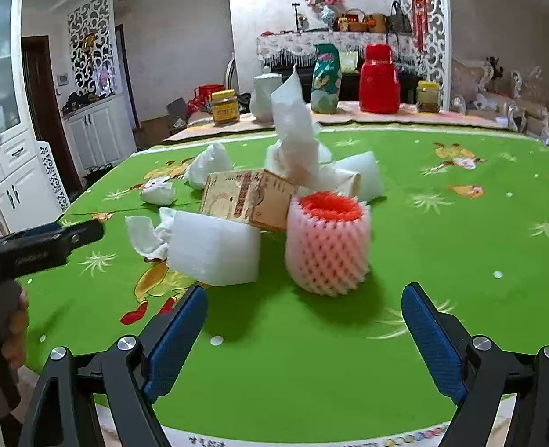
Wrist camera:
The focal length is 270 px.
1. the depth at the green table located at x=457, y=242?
25 cm.
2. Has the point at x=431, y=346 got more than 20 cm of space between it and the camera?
No.
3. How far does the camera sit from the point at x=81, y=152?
273 cm.
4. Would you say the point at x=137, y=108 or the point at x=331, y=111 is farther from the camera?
The point at x=137, y=108.
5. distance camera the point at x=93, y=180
297 cm.
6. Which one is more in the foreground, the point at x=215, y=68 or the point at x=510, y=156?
The point at x=510, y=156.
